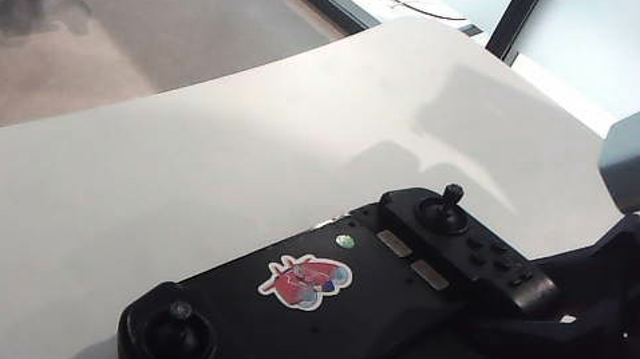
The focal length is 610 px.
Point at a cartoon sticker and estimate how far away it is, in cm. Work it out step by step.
Position in the image: (300, 280)
Endpoints: (270, 273), (339, 290)
Size in pixels = √((339 − 270)² + (290 − 273)²) = 71 px
True size ≈ 3.6 cm
Depth = focal length × true size ÷ size in pixels = 610 × 3.6 ÷ 71 = 30.9 cm
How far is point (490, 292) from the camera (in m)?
0.31
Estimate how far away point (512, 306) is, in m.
0.30
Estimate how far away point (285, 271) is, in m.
0.31
